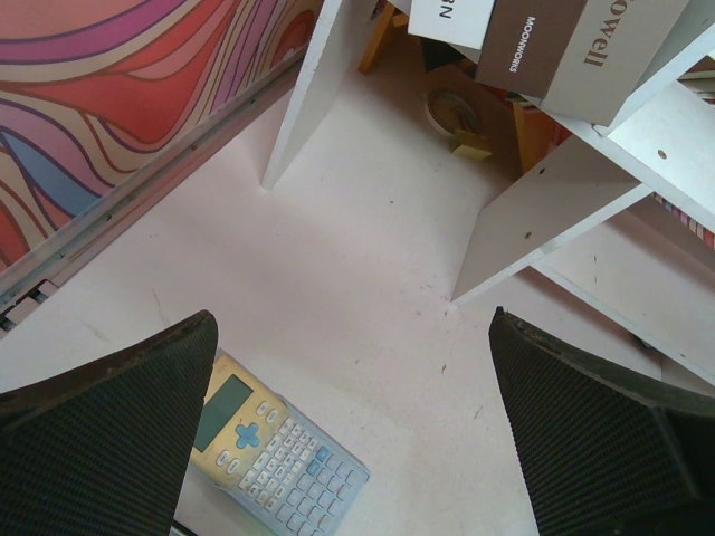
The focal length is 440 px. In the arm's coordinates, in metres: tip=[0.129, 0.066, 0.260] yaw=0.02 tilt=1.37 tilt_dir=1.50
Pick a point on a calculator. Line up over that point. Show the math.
Calculator: at (261, 451)
Where the gripper would land: (238, 419)
Offset right in the picture ≈ 0.021 m
Offset up in the picture ≈ -0.023 m
Picture right, in the arm's axes = (cos(yaw), sin(yaw)) = (cos(0.02), sin(0.02)) = (1.000, 0.020)
Picture up, in the arm's axes = (-sin(yaw), cos(yaw)) = (-0.020, 1.000)
Move = offset right · picture right + offset up · picture up = 0.021 · (1.000, 0.020) + (-0.023) · (-0.020, 1.000) = (0.021, -0.023) m
Target = tip + move = (0.129, 0.066) + (0.021, -0.023) = (0.150, 0.043) m
Length of the move = √(0.021² + (-0.023)²) = 0.031 m
Lined up before the move (within 0.02 m)? 0.031 ≥ 0.02, so no
